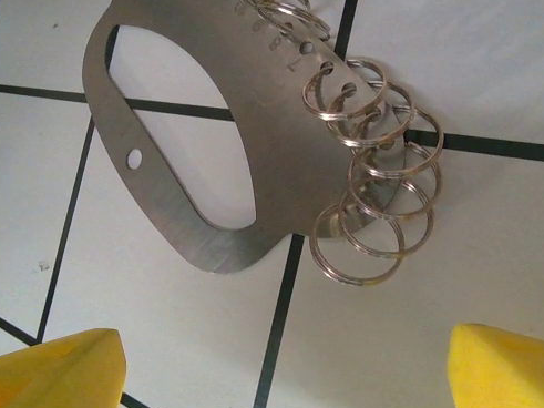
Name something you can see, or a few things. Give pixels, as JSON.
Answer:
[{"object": "keyring", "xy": [281, 156]}]

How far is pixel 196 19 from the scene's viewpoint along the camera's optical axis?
15.2 cm

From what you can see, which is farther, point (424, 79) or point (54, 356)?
point (424, 79)

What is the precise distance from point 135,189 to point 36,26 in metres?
0.110

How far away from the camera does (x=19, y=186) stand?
0.193 m

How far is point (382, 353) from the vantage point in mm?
110

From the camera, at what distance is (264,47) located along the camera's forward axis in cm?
13.7

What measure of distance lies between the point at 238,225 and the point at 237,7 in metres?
0.073

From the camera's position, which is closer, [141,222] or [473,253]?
[473,253]

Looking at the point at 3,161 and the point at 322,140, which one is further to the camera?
the point at 3,161

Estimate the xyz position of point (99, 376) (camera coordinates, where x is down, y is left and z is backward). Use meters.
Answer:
(0.033, 0.033, -0.084)

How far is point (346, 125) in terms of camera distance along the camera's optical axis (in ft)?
0.391

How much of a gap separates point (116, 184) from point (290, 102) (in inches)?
2.97

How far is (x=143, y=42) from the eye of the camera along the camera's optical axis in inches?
6.52

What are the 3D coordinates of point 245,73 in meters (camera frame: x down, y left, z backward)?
(-0.042, 0.009, -0.139)

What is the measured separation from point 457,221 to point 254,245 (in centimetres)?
5.7

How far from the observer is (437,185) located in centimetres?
10.7

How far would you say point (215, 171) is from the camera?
14.2cm
